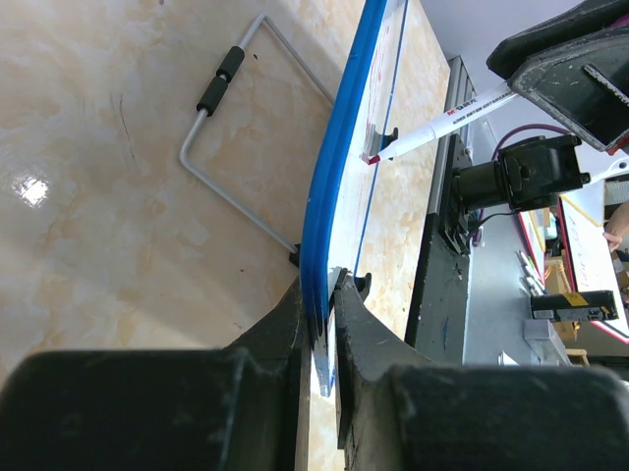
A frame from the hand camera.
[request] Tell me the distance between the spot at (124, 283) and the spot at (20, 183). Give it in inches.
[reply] Best guess: 2.3 in.
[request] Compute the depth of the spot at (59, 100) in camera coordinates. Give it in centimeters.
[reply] It's about 16.9 cm away.
